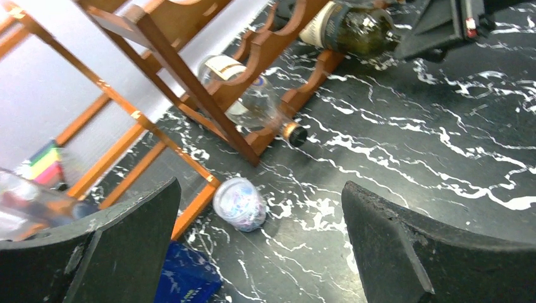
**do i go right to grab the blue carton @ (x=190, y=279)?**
No.

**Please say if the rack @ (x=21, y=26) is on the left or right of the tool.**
It's left for the rack @ (x=21, y=26).

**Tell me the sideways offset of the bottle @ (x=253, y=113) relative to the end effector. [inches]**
0.5 inches left to line up with the bottle @ (x=253, y=113).

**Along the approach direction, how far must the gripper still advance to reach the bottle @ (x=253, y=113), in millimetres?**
244 millimetres in the pointing direction.

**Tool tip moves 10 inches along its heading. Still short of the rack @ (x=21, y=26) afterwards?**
No.

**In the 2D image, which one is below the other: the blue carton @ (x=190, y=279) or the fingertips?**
In the 2D image, the blue carton @ (x=190, y=279) is below the fingertips.

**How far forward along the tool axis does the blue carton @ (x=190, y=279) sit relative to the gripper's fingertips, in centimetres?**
Approximately 0.6 centimetres.

